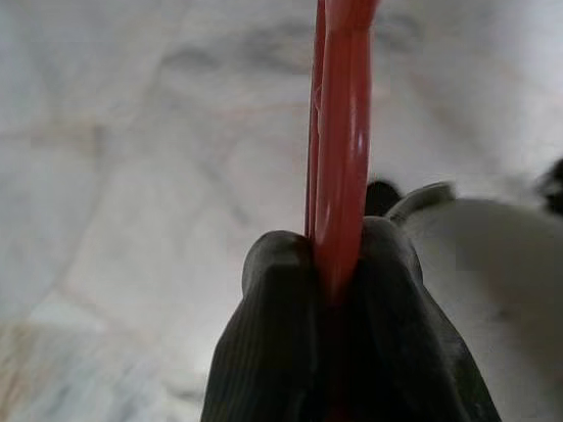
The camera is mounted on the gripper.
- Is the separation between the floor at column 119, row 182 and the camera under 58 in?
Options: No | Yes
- Yes
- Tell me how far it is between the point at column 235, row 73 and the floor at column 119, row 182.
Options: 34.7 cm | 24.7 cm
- 24.7 cm
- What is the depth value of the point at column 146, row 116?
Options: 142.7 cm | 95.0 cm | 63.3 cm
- 63.3 cm
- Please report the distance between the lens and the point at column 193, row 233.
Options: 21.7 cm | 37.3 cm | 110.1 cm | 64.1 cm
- 64.1 cm
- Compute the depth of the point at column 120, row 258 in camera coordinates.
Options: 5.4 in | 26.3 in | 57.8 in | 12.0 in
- 26.3 in
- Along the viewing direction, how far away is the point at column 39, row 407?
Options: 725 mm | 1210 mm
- 725 mm
